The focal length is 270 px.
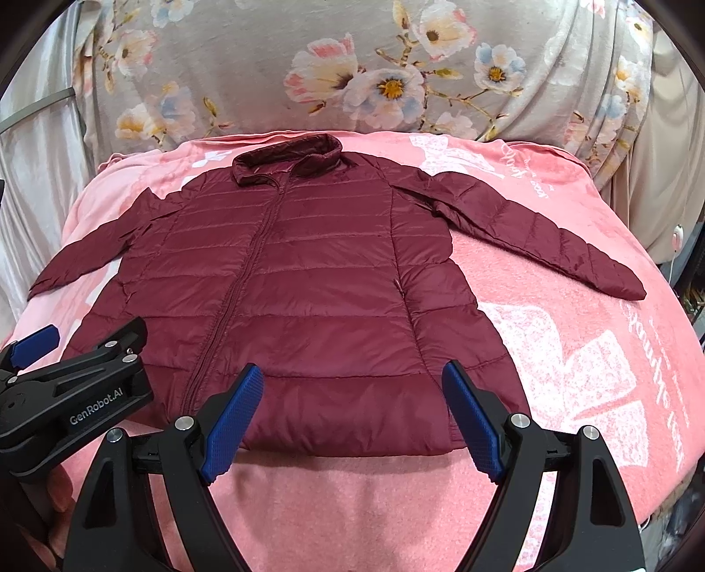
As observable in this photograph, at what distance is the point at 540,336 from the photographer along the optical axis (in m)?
0.239

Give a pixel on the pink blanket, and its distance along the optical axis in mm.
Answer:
(573,352), 222 mm

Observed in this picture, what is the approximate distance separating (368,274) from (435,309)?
0.078m

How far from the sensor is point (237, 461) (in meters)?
0.167

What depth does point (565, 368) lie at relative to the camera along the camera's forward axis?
0.212m

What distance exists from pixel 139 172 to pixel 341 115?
1.812 feet

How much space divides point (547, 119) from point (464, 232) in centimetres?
61.2

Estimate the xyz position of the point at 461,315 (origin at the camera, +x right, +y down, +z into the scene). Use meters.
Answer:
(0.098, 0.018, 0.237)

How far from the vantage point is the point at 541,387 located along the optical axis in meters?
0.203

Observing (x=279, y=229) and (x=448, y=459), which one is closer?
(x=448, y=459)

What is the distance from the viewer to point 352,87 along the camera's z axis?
51.9 cm

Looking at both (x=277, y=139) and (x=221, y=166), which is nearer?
(x=221, y=166)

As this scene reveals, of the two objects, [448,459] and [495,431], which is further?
[448,459]

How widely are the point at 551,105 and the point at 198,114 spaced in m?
1.002

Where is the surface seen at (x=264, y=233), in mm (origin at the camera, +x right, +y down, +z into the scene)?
(-122, -83, 352)

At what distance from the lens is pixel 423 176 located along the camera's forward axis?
43.8cm

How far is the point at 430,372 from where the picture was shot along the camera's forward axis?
20.2 centimetres

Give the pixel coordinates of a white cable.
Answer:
(680, 246)

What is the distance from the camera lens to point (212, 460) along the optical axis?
2.43 inches
